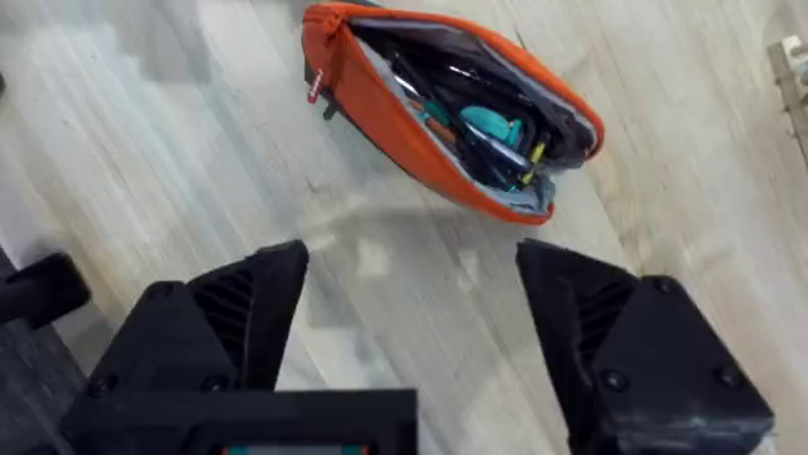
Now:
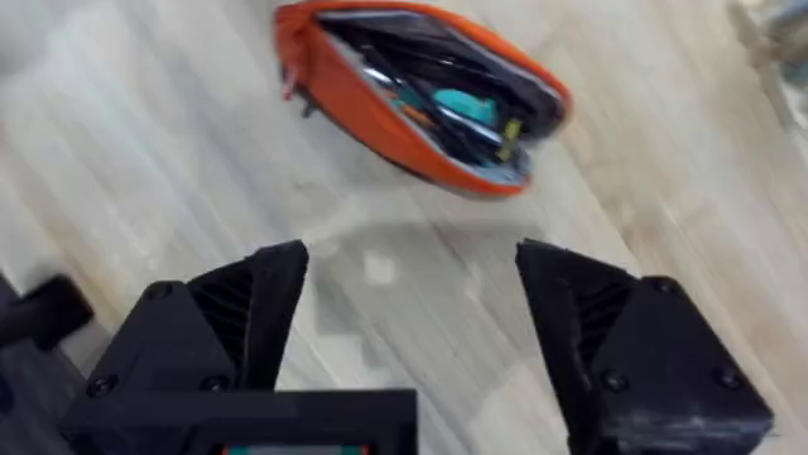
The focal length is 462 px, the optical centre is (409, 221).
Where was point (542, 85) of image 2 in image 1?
[575, 114]
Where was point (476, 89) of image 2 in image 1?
[505, 108]
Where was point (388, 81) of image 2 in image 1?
[414, 91]
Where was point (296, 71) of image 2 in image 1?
[322, 74]
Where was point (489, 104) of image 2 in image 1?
[515, 125]
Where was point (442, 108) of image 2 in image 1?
[468, 124]
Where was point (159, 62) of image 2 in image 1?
[182, 47]
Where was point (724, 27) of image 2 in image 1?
[763, 69]
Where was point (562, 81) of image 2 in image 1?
[594, 110]
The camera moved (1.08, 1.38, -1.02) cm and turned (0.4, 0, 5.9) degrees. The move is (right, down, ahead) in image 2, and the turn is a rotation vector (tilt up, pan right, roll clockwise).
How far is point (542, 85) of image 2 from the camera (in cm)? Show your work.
Same point in image 1: (575, 114)
Lens distortion: small
Without the rotation = (575, 114) rotated by (-0.4, 0, -5.9) degrees = (563, 101)
Parallax in x = 563 - 542 = 21 px
Pixels from centre = 563 - 409 = 154 px
Depth = (focal length · move right - pixels from centre · move ahead) / parallax = (462 · 1.08 - 154 · (-1.02)) / 21 = (498.96 - (-157.08)) / 21 = 656.04 / 21 = 31.2 cm
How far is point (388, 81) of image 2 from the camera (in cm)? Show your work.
Same point in image 1: (414, 91)
Lens distortion: small
Without the rotation = (414, 91) rotated by (-0.4, 0, -5.9) degrees = (401, 95)
Parallax in y = 95 - 81 = 14 px
Pixels from centre = 95 - 221 = -126 px
Depth = (focal length · move down - pixels from centre · move ahead) / parallax = (462 · 1.38 - (-126) · (-1.02)) / 14 = (637.56 - 128.52) / 14 = 509.04 / 14 = 36.4 cm
